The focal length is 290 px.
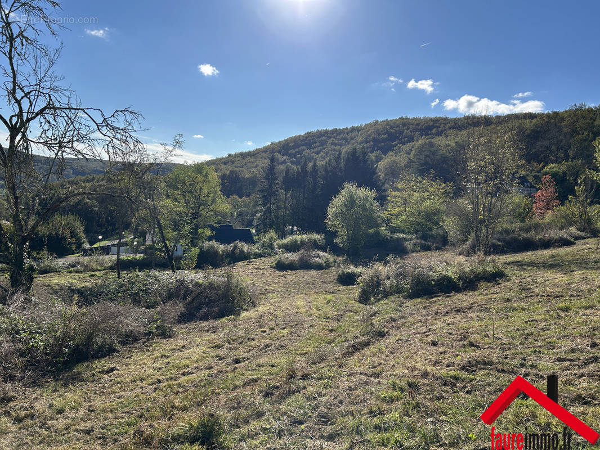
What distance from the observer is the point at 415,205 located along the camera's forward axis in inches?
1125

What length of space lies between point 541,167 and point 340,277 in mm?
37215

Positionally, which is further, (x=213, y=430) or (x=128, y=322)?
(x=128, y=322)

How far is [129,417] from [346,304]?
772 cm

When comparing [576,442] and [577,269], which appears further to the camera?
[577,269]

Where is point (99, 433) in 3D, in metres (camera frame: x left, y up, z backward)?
(2.55, -2.65, -3.73)

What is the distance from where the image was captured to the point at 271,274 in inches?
725

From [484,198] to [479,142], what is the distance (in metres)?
2.82

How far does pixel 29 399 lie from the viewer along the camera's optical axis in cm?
452

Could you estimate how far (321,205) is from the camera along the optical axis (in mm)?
38094

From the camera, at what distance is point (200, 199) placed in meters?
23.9

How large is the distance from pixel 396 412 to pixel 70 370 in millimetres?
6001

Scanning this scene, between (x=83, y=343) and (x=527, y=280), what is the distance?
11226 mm

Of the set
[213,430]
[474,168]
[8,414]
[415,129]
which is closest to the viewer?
[213,430]

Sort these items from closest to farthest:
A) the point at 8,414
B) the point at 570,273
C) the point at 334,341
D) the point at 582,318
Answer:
1. the point at 8,414
2. the point at 582,318
3. the point at 334,341
4. the point at 570,273

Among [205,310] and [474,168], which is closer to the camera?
[205,310]

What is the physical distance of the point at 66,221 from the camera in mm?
27641

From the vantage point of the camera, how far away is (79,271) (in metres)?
18.3

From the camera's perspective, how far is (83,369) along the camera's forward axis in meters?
5.70

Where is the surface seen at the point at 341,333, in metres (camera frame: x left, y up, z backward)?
(-1.03, -2.70, -7.33)

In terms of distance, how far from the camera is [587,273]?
771cm

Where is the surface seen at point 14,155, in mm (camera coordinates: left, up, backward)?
(7050, 1716, -7258)

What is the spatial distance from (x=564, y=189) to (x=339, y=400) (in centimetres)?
4054
